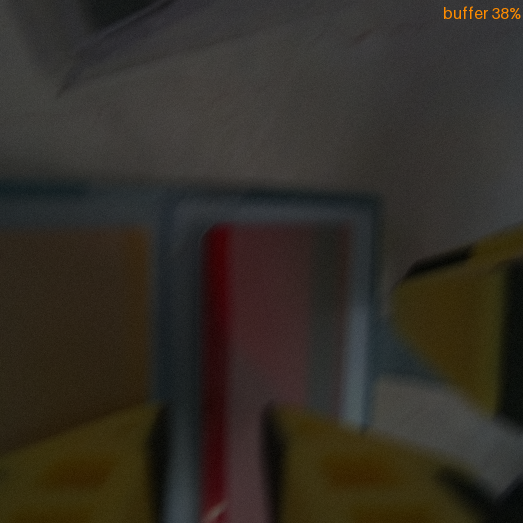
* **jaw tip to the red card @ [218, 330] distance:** 0.02 meters
